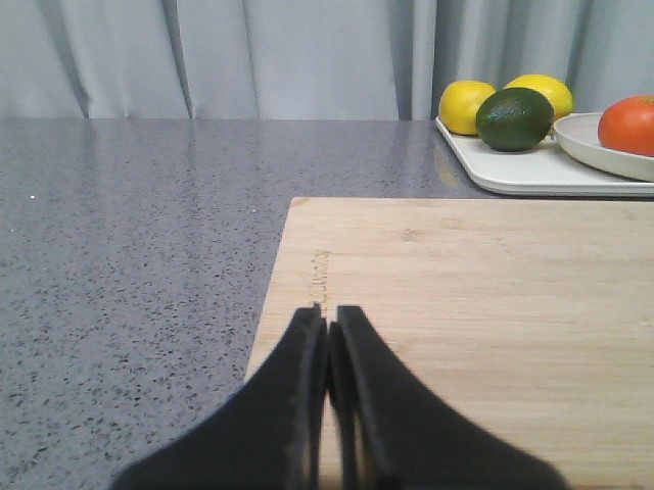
Where in the image can you see an orange? Not visible? Then just say NOT_FOUND.
=> x=631, y=125
The point at x=104, y=198 vs the point at x=295, y=435: is the first one nearer the camera?
=> no
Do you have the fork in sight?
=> no
Give the pixel coordinates of a plate. Not visible? Then just say NOT_FOUND.
=> x=597, y=153
Locate any tray and estimate the distance from the camera (centimeters). Not visible? Then just say NOT_FOUND.
=> x=531, y=174, 46.2cm
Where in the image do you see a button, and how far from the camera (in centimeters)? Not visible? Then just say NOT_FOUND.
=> NOT_FOUND
